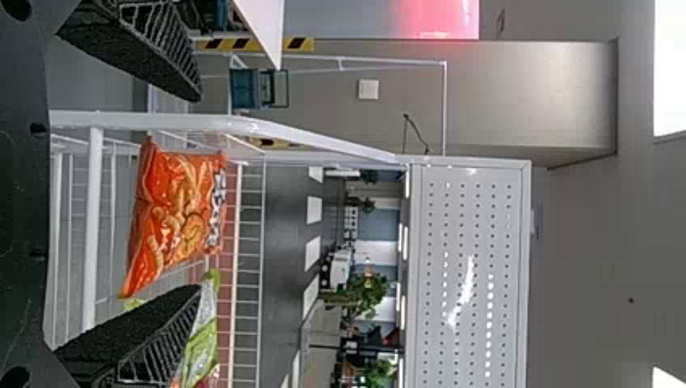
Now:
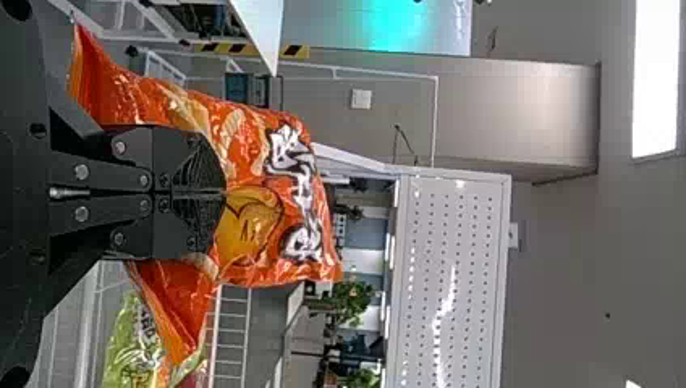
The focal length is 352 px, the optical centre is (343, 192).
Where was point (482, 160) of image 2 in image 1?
[496, 146]
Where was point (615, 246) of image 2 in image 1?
[638, 229]
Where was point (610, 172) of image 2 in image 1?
[631, 152]
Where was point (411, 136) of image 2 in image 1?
[421, 125]
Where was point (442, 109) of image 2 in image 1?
[452, 95]
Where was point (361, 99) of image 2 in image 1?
[368, 89]
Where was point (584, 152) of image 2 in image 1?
[603, 133]
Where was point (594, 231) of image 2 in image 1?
[615, 215]
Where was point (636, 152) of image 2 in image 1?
[658, 131]
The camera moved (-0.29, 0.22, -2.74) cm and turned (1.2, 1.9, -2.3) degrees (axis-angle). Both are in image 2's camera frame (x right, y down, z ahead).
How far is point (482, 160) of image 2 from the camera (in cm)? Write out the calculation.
Same point in image 1: (496, 146)
Lens distortion: small
Without the rotation = (496, 146) rotated by (-1.2, -1.9, 2.3) degrees = (484, 160)
Shift in x = 484 - 482 = 2 px, too small to triangulate
Depth by eye ~ 224.0 cm
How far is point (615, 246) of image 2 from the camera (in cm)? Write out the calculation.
Same point in image 1: (638, 229)
Lens distortion: small
Without the rotation = (638, 229) rotated by (-1.2, -1.9, 2.3) degrees = (618, 247)
Shift in x = 618 - 615 = 3 px, too small to triangulate
Depth by eye ~ 195.2 cm
